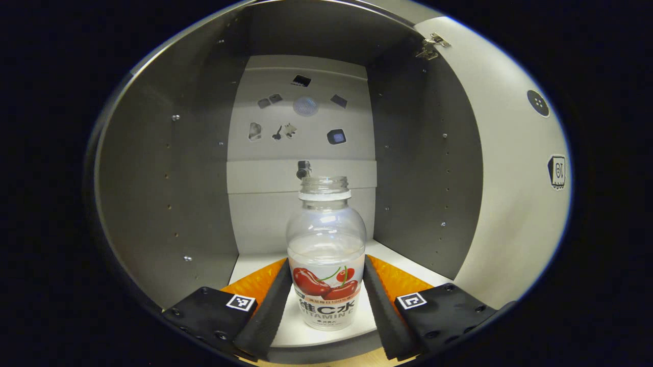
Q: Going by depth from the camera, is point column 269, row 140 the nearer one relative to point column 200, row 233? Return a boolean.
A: False
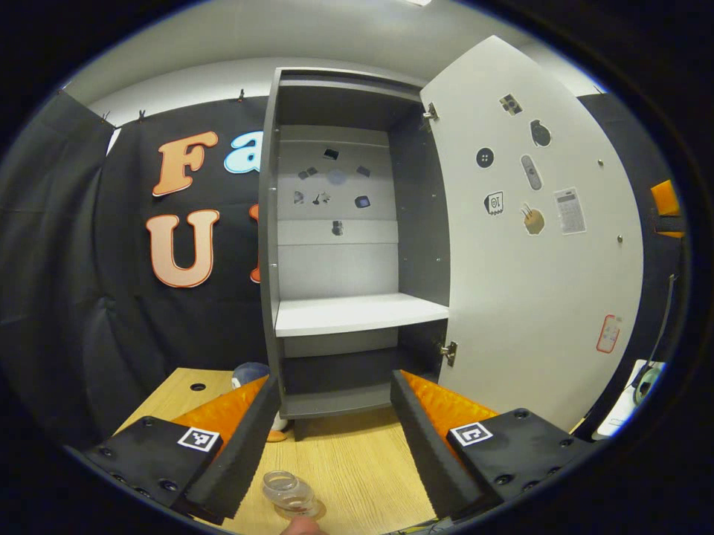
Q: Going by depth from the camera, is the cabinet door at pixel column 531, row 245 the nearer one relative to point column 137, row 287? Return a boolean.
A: True
